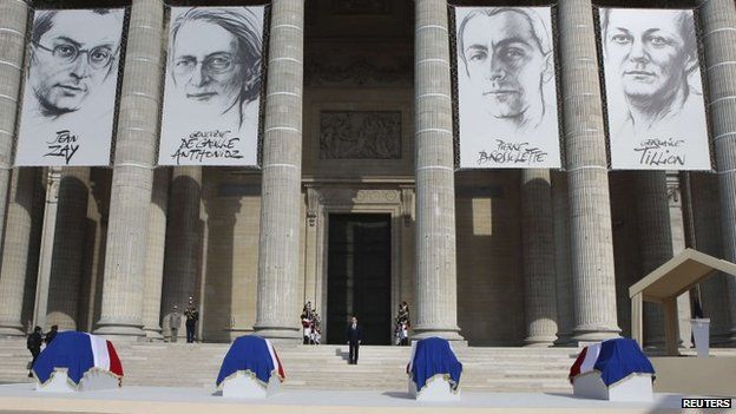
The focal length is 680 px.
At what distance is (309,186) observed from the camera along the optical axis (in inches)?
1115

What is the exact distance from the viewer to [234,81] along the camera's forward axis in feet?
70.9

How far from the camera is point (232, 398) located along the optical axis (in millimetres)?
12594

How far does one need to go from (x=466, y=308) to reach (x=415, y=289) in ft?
26.2

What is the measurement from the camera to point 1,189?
21.8 m

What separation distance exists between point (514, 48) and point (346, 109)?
9428mm

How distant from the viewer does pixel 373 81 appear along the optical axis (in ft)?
96.6

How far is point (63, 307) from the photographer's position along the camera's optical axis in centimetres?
2553

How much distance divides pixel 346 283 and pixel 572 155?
11.0 meters

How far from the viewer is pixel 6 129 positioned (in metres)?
22.1

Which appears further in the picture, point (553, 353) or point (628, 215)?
point (628, 215)

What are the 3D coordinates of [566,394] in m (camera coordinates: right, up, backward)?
(4.29, -4.05, -14.77)

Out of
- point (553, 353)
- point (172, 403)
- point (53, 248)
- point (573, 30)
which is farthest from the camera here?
point (53, 248)

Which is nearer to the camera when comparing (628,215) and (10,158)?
(10,158)

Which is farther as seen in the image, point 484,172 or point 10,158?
point 484,172

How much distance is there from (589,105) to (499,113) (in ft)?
9.21

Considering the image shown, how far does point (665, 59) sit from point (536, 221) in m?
7.42

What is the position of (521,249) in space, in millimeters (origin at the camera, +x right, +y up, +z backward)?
(6152, -1697, -27312)

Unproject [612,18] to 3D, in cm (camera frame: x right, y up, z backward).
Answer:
(790, 609, -2206)

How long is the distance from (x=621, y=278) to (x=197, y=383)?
58.8ft

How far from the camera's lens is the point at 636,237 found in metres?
27.1

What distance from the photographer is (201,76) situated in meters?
21.8

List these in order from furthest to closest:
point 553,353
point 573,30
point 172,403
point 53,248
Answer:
point 53,248 > point 573,30 > point 553,353 > point 172,403
